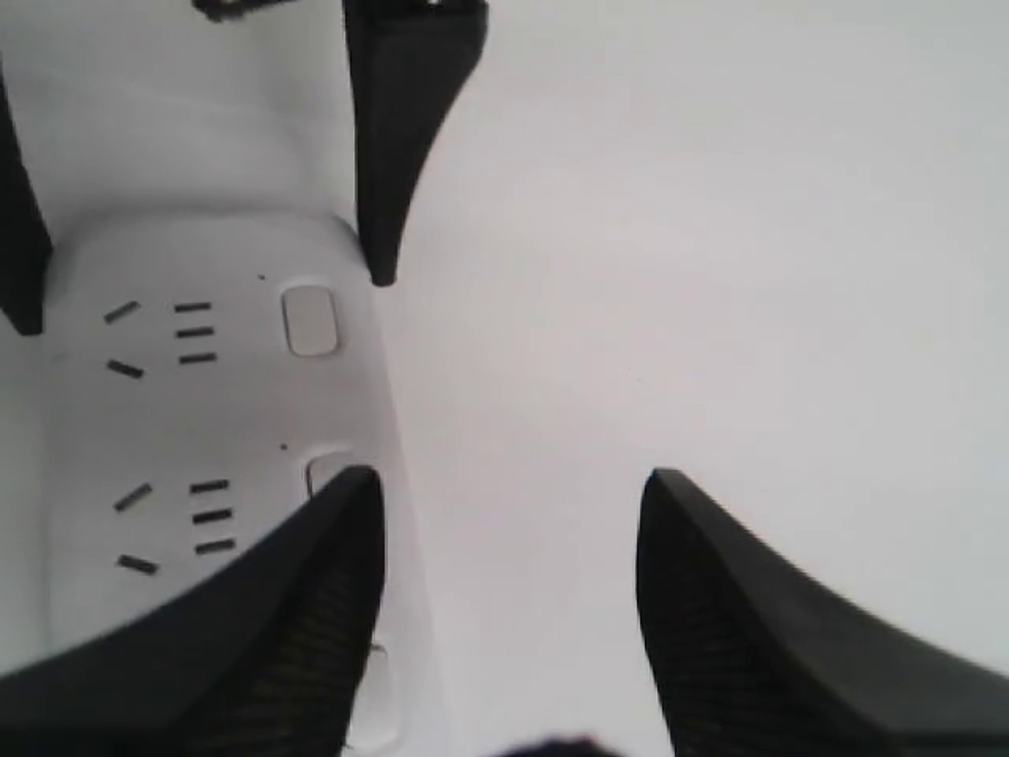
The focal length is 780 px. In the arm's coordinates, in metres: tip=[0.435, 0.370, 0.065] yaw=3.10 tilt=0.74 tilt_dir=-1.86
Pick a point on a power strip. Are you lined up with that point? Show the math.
Power strip: pixel (204, 412)
Going straight down, the gripper lands at: (434, 592)
Offset right in the picture ≈ -0.054 m
Offset up in the picture ≈ 0.034 m
Picture right, in the arm's axes = (cos(yaw), sin(yaw)) = (cos(3.10), sin(3.10)) = (-0.999, 0.042)
Picture up, in the arm's axes = (-sin(yaw), cos(yaw)) = (-0.042, -0.999)
Move = offset right × picture right + offset up × picture up = -0.054 × (-0.999, 0.042) + 0.034 × (-0.042, -0.999) = (0.053, -0.036) m
Target = tip + move = (0.435, 0.370) + (0.053, -0.036) = (0.488, 0.334) m
Distance to move = √(0.053² + (-0.036)²) = 0.064 m
Lined up (within 0.02 m)? 0.064 ≥ 0.02, so no
